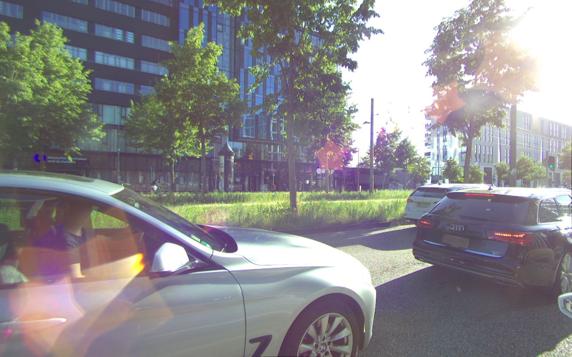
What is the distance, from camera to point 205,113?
17.7 m

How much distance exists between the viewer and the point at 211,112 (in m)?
20.7

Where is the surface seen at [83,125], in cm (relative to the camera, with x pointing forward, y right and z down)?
(2790, -1943, -506)

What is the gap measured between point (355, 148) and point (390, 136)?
926 cm

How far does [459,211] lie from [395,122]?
42.7 meters

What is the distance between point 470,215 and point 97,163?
140ft

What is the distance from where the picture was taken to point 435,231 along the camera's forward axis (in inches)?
173

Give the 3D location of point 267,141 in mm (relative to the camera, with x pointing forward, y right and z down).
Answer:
(51072, -3566, -6584)

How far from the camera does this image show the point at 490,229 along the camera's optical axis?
3.86 m

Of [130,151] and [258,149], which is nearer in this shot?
[130,151]

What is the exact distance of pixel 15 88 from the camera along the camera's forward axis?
1393 centimetres

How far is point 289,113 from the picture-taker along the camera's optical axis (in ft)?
29.7

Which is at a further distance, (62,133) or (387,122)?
(387,122)

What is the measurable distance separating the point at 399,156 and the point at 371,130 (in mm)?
3973

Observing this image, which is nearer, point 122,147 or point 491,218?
point 491,218

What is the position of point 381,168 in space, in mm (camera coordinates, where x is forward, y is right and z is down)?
(43064, 13759, -1670)

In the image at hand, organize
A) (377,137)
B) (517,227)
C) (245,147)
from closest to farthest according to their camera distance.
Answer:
1. (517,227)
2. (377,137)
3. (245,147)

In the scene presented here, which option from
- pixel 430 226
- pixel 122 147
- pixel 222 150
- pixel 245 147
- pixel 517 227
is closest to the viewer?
pixel 517 227

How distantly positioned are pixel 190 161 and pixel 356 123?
93.5ft

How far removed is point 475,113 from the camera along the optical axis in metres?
14.9

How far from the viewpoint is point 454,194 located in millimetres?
4765

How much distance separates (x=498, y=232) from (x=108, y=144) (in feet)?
142

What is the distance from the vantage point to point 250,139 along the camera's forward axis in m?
49.1
